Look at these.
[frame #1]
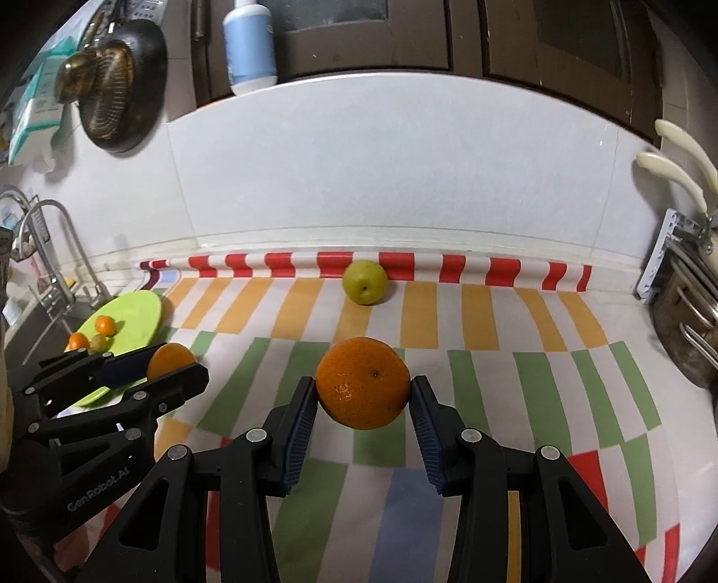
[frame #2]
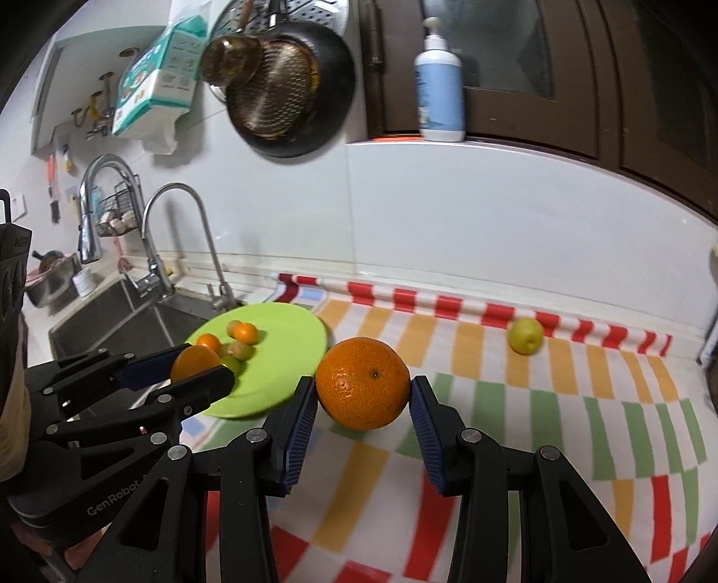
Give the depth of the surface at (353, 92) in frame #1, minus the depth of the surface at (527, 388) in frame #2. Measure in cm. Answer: -5.2 cm
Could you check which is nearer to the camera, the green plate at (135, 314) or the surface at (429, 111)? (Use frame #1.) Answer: the surface at (429, 111)
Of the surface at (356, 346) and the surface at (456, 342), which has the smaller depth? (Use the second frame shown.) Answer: the surface at (356, 346)
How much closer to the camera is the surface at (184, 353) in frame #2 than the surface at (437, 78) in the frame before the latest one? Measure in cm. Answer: 5.9 cm
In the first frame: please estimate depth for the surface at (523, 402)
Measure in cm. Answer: 19.9 cm
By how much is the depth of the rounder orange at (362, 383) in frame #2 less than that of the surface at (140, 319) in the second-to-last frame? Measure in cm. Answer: 19.1 cm
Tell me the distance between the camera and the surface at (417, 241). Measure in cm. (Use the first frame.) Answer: 32.6 cm
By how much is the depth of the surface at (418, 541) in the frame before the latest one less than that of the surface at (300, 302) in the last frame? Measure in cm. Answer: 34.3 cm
